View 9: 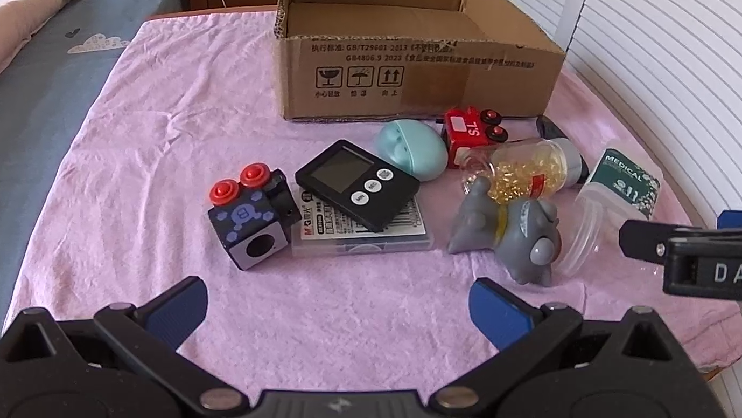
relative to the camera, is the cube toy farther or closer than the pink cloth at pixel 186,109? closer
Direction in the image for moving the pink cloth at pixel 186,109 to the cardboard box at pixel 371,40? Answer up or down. up
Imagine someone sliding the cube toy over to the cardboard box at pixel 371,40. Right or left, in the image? right
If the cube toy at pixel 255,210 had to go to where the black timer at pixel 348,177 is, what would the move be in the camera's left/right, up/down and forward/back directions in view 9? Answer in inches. right by 2.0 in, up by 0.8 in, forward by 1.6 in
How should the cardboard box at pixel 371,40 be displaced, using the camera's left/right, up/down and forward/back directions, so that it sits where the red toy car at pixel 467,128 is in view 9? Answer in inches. right by 2.9 in, down by 2.4 in, forward by 0.6 in
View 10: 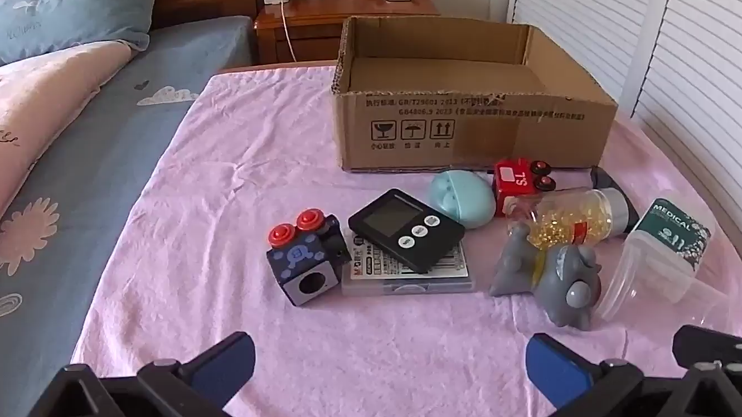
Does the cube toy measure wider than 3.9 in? no
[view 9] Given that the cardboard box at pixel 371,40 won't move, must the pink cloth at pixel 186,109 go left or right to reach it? right
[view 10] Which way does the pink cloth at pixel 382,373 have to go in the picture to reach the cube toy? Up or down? up
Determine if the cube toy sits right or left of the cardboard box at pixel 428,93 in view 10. left
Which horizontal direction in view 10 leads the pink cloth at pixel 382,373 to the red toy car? right
